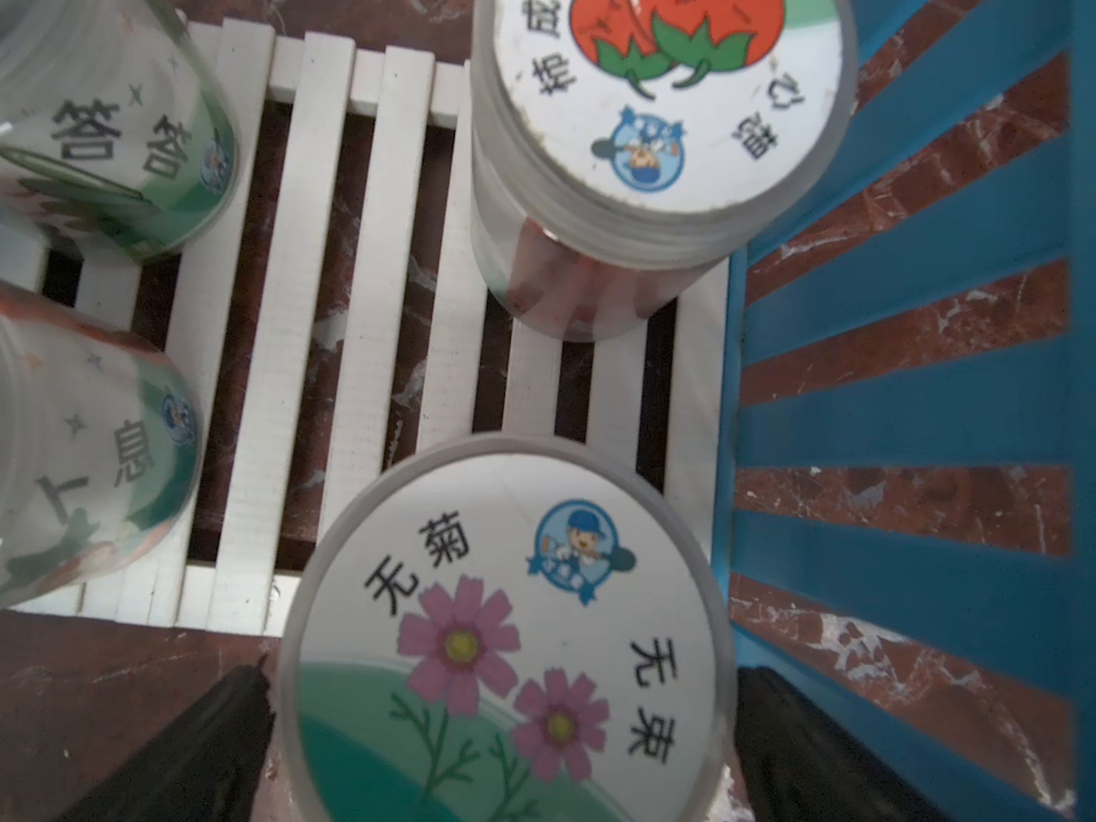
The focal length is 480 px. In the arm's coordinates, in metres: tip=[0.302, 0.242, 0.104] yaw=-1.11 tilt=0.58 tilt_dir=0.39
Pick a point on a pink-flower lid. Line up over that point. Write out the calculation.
Pink-flower lid: pixel (508, 652)
Going straight down, the gripper lands at: (502, 686)
Gap right in the image ≈ 0.000 m
Gap up in the image ≈ 0.013 m
Image right, in the arm's axes = (cos(yaw), sin(yaw)) = (cos(-1.11), sin(-1.11)) = (0.445, -0.896)
Image up, in the arm's axes = (-sin(yaw), cos(yaw)) = (0.896, 0.445)
Move = gap right × image right + gap up × image up = 0.000 × (0.445, -0.896) + 0.013 × (0.896, 0.445) = (0.012, 0.006) m
Target = tip + move = (0.302, 0.242) + (0.012, 0.006) = (0.314, 0.248) m
Distance to move = √(0.012² + 0.006²) = 0.013 m
Lined up before the move (within 0.02 m)? 0.013 < 0.02, so yes
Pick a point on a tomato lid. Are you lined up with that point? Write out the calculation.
Tomato lid: pixel (669, 83)
Going straight down, the gripper lands at: (502, 686)
Gap right in the image ≈ 0.034 m
Gap up in the image ≈ 0.115 m
Image right, in the arm's axes = (cos(yaw), sin(yaw)) = (cos(-1.11), sin(-1.11)) = (0.445, -0.896)
Image up, in the arm's axes = (-sin(yaw), cos(yaw)) = (0.896, 0.445)
Move = gap right × image right + gap up × image up = 0.034 × (0.445, -0.896) + 0.115 × (0.896, 0.445) = (0.118, 0.021) m
Target = tip + move = (0.302, 0.242) + (0.118, 0.021) = (0.420, 0.263) m
Distance to move = √(0.118² + 0.021²) = 0.120 m
Lined up (within 0.02 m)? 0.120 ≥ 0.02, so no
